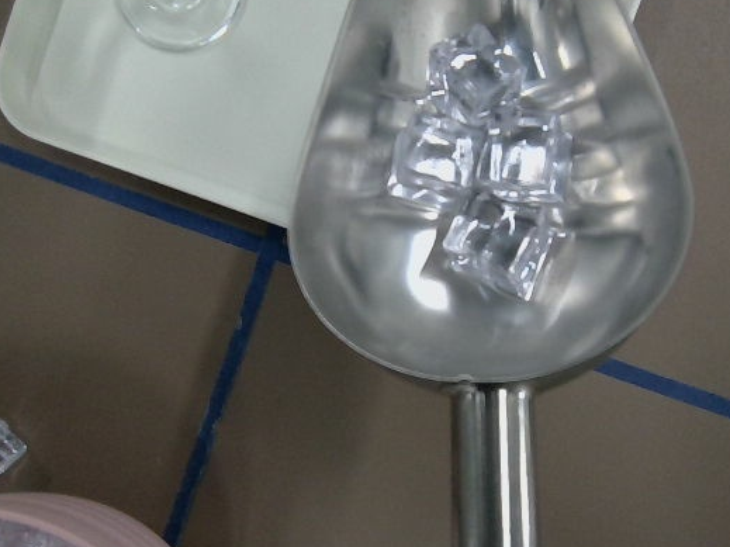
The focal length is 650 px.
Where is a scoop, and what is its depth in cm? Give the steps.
Pixel: (372, 272)
Opposite edges: (291, 223), (638, 326)
Size in pixels = √((638 - 291)² + (326 - 223)²) = 362 px
Actual size ≈ 8.8 cm
Distance = focal length × actual size / size in pixels = 650 × 8.8 / 362 = 15.8 cm
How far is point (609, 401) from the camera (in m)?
0.351
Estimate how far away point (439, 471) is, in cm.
35.6
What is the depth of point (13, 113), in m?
0.344
